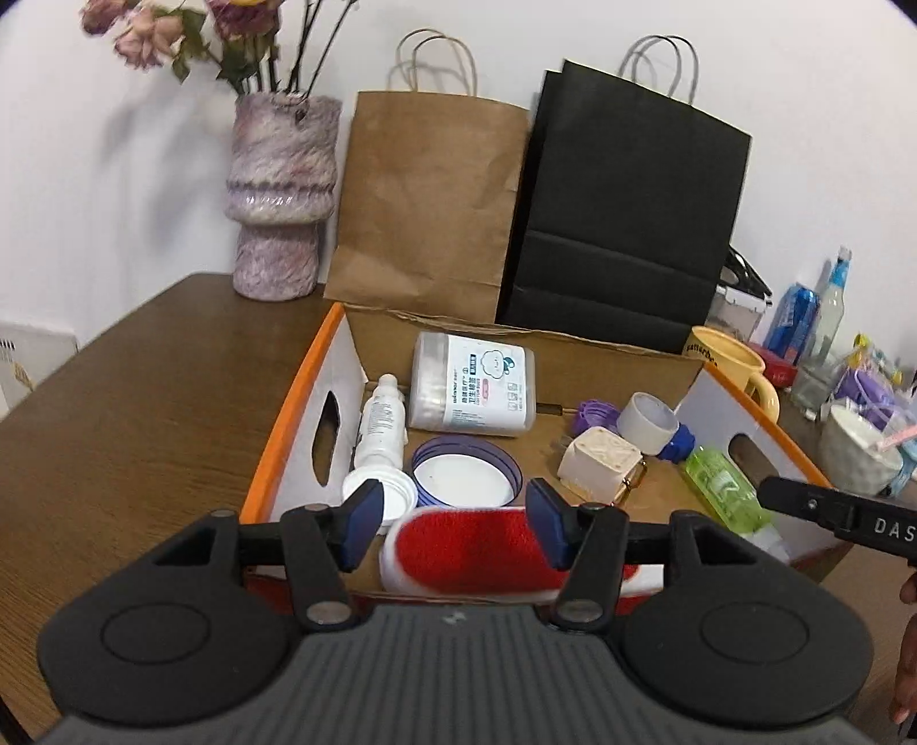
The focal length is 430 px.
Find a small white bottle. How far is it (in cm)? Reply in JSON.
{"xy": [380, 426], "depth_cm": 25.7}
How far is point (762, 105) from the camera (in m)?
0.418
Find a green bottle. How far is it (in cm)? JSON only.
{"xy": [722, 484], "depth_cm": 26.5}
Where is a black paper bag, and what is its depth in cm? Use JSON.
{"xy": [624, 211], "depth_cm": 41.9}
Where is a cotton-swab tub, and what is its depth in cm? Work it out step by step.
Location: (474, 393)
Opposite edges: (411, 379), (536, 391)
Size in the image = sqrt((536 - 411)^2 + (391 - 379)^2) = 126 px
True size ≈ 8.6 cm
Distance = focal length * true size / size in the image = 430 * 8.6 / 126 = 29.3 cm
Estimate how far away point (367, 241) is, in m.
0.485
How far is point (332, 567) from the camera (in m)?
0.073
